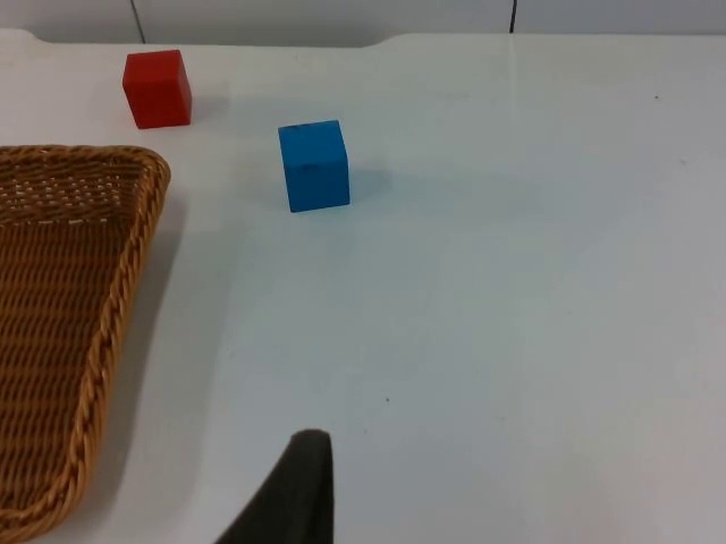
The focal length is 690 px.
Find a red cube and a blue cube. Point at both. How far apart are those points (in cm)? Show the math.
Red cube: at (157, 90), depth ~ 61.5 cm
Blue cube: at (313, 147), depth ~ 53.2 cm
Difference across the image ~ 15.9 cm
Depth difference = 61.5 - 53.2 = 8.3 cm
Straight-line distance = sqrt(difference across the image**2 + depth difference**2) = sqrt(15.9**2 + 8.3**2) = 17.9 cm
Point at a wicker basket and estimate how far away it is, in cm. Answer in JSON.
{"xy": [79, 206], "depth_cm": 53.9}
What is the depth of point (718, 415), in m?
0.434
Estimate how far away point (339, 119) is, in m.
0.646
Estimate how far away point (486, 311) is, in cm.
49.3
